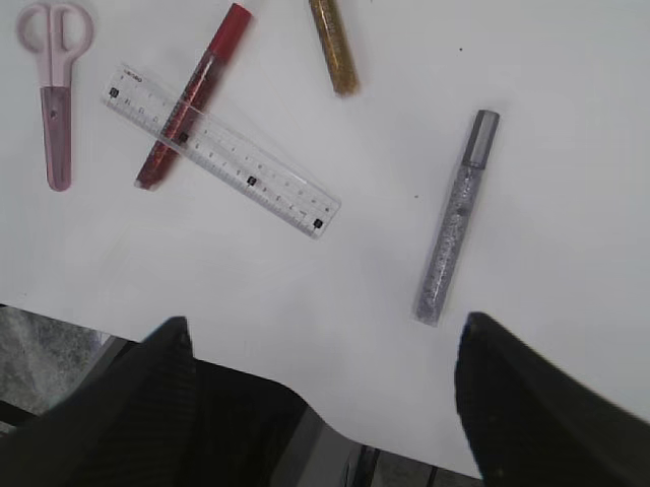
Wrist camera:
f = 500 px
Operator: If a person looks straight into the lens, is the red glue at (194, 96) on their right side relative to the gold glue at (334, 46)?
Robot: yes
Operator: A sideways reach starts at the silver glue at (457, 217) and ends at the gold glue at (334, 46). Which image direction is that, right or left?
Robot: left
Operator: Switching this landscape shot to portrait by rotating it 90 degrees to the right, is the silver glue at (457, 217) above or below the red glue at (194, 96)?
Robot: below
